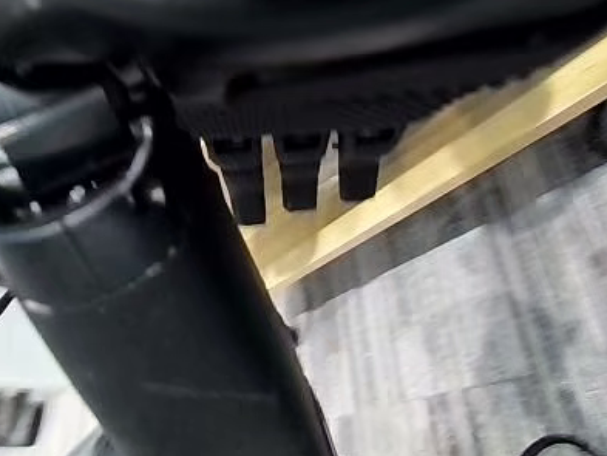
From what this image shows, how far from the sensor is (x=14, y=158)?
0.212 feet

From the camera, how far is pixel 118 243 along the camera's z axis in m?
0.068

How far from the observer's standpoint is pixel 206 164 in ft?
0.257

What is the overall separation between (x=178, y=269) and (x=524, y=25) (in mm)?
56

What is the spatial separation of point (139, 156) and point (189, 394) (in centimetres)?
4.4

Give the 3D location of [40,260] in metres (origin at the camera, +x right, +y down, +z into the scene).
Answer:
(-0.040, 0.005, 0.066)

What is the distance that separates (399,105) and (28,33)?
0.052 metres

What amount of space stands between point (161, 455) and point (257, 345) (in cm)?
2.9

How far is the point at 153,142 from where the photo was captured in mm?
68

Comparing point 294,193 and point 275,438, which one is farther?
point 294,193

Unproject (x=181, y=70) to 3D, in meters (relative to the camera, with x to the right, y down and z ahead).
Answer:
(-0.017, -0.021, 0.063)

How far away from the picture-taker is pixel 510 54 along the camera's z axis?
65 millimetres

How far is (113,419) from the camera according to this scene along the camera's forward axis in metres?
0.084

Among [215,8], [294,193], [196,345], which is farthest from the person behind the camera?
[294,193]

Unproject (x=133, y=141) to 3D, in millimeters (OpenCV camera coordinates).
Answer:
(-25, -13, 67)

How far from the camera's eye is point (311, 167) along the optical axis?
0.126m

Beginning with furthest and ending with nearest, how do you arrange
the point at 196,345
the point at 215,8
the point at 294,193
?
the point at 294,193 → the point at 196,345 → the point at 215,8

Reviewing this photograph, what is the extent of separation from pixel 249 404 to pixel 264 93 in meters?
0.057

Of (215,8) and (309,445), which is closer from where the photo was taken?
(215,8)

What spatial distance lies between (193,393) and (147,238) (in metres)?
0.032

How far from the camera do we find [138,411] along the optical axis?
83mm

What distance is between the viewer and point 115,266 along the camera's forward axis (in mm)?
69
